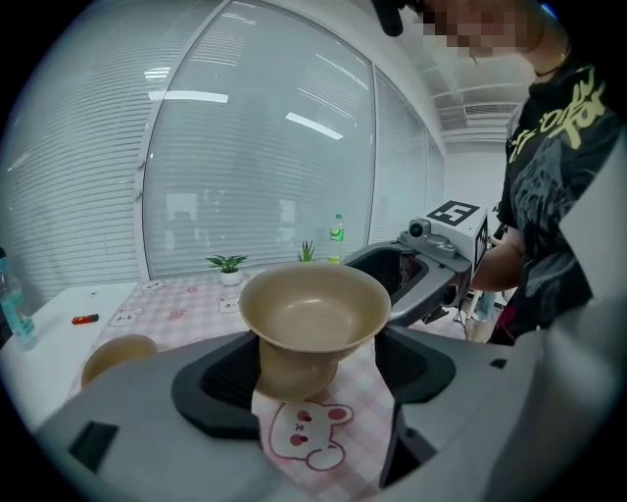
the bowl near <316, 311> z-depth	5.1 in
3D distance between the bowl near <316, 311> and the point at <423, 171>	77.4 in
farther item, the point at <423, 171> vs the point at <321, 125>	the point at <423, 171>
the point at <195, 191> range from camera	15.7 in
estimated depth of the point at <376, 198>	35.3 in
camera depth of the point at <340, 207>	30.2 in
